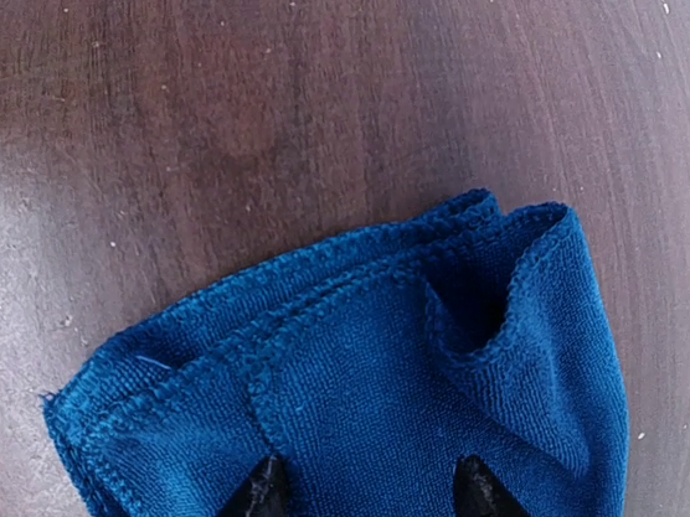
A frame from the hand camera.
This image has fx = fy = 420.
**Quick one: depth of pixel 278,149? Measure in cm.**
I'd say 10.5 centimeters.

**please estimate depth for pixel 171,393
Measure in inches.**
It's roughly 3.1 inches from the lens.

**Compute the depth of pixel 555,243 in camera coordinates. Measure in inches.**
It's about 3.9 inches away.

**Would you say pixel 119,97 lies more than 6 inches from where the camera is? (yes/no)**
No.

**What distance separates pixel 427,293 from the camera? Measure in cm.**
Close to 10.3 centimeters.

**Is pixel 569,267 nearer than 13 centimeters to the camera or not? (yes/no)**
Yes.

